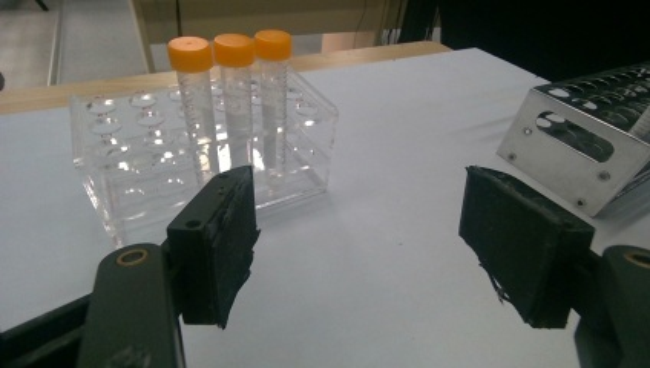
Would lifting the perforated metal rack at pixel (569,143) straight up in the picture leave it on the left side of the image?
no
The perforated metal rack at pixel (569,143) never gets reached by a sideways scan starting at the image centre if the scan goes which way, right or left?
left
